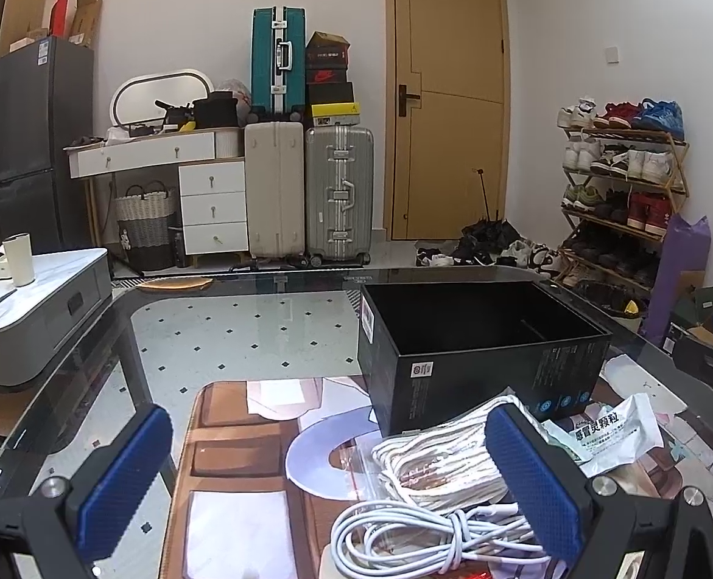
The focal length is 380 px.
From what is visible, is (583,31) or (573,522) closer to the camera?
(573,522)

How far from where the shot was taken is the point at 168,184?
1779 mm

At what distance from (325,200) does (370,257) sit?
471 millimetres

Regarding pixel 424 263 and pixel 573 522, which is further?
pixel 424 263

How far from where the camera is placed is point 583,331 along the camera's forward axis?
0.859 ft

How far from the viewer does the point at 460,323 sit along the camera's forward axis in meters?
0.33

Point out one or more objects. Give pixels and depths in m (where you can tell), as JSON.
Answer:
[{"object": "white medicine sachet", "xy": [612, 429], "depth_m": 0.188}, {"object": "coiled white cable", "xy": [424, 537]}, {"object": "empty black box", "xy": [478, 354], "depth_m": 0.211}, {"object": "low white table", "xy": [8, 307], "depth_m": 0.573}, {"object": "shoe rack", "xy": [623, 196], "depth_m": 1.377}, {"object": "door", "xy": [447, 94], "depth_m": 2.214}]

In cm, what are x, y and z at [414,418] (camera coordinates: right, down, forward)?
(3.6, 7.9, 21.9)

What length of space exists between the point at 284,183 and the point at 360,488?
1.76m

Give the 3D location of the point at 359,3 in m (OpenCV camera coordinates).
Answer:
(0.056, -1.823, 1.875)

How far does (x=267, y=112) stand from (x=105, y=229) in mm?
1198

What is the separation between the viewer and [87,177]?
61.05 inches

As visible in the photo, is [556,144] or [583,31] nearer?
[583,31]

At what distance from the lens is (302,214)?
187.6 centimetres

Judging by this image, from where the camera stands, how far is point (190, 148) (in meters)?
1.62

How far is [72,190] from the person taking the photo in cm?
160.6

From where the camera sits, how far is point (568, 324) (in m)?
0.28

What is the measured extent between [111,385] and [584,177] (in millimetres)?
2147
